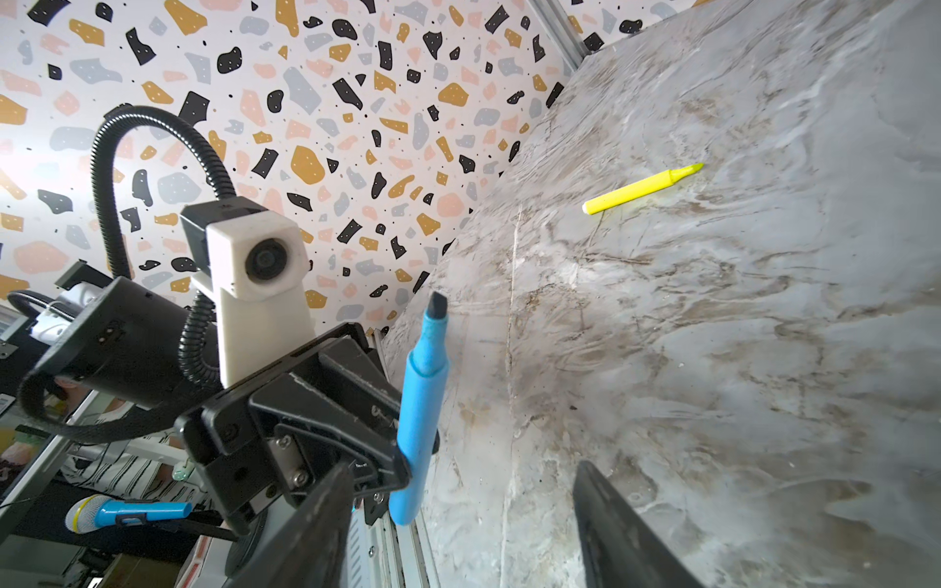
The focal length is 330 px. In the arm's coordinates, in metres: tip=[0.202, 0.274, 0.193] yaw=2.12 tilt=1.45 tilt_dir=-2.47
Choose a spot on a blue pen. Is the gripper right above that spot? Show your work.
Blue pen: pixel (426, 364)
Going straight down, the gripper lands: below the picture
Gap right in the picture ≈ 0.003 m
Gap up in the picture ≈ 0.028 m
Picture right, in the arm's axes = (cos(yaw), sin(yaw)) = (cos(2.12), sin(2.12)) = (-0.522, 0.853)
Picture up, in the arm's axes = (-sin(yaw), cos(yaw)) = (-0.853, -0.522)
Move = gap right × picture right + gap up × picture up = 0.003 × (-0.522, 0.853) + 0.028 × (-0.853, -0.522) = (-0.025, -0.012) m
Target = tip + move = (0.202, 0.274) + (-0.025, -0.012) = (0.177, 0.262) m
Length of the move = √((-0.025)² + (-0.012)²) = 0.028 m
Lined up (within 0.02 m)? 0.028 ≥ 0.02, so no
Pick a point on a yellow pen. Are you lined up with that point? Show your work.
Yellow pen: pixel (671, 176)
Going straight down, the gripper lands: below the picture
Gap right in the picture ≈ 0.143 m
Gap up in the picture ≈ 0.278 m
Picture right, in the arm's axes = (cos(yaw), sin(yaw)) = (cos(2.12), sin(2.12)) = (-0.522, 0.853)
Picture up, in the arm's axes = (-sin(yaw), cos(yaw)) = (-0.853, -0.522)
Move = gap right × picture right + gap up × picture up = 0.143 × (-0.522, 0.853) + 0.278 × (-0.853, -0.522) = (-0.312, -0.023) m
Target = tip + move = (0.202, 0.274) + (-0.312, -0.023) = (-0.110, 0.251) m
Length of the move = √((-0.312)² + (-0.023)²) = 0.313 m
Lined up (within 0.02 m)? 0.313 ≥ 0.02, so no
